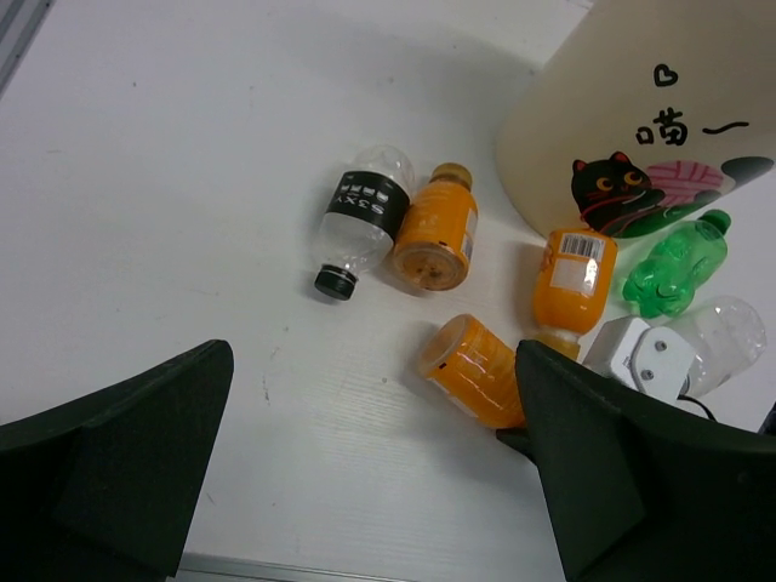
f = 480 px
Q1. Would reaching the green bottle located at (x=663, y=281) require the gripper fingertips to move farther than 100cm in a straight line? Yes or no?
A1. No.

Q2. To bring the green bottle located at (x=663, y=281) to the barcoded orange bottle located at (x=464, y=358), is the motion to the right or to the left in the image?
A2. left

